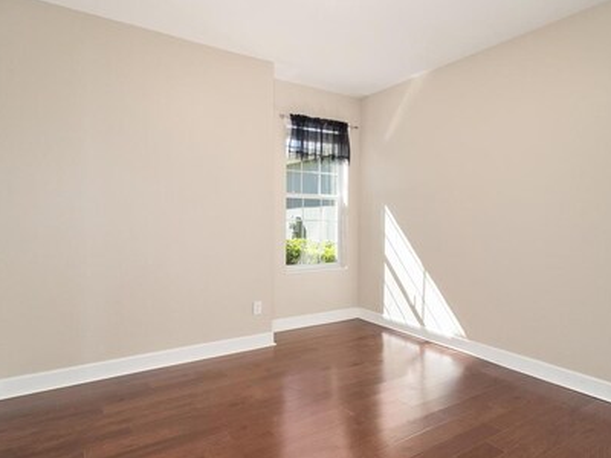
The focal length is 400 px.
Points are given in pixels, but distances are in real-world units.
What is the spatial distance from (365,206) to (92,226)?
2894 mm

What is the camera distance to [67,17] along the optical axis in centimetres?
289

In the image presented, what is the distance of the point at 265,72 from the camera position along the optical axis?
3740mm

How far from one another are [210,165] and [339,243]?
6.44 feet

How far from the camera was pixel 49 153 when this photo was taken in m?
2.85

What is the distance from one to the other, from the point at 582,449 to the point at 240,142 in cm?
326

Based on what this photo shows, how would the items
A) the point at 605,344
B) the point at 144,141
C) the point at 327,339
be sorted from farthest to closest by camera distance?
the point at 327,339 → the point at 144,141 → the point at 605,344

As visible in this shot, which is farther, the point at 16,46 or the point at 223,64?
the point at 223,64

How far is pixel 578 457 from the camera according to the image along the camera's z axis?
1.97m

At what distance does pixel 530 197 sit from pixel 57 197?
352 cm

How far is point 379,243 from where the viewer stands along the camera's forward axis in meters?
4.54

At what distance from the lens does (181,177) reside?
3352 mm

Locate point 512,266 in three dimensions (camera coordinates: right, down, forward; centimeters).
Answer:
(170, 30, 315)

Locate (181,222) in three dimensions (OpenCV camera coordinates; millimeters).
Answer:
(-1031, -60, 3368)

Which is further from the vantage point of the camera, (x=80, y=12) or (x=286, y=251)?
(x=286, y=251)

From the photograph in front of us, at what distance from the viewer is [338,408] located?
2.54 metres

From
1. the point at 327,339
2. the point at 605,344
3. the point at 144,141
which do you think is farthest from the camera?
the point at 327,339

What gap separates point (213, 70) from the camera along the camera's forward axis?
3471mm

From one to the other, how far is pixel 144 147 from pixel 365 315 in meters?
3.05

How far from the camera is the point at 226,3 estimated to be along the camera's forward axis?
9.03ft

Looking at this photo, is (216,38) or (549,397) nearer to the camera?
(549,397)

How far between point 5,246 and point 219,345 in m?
1.73

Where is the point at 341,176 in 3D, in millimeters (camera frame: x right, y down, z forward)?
(453, -648, 4805)
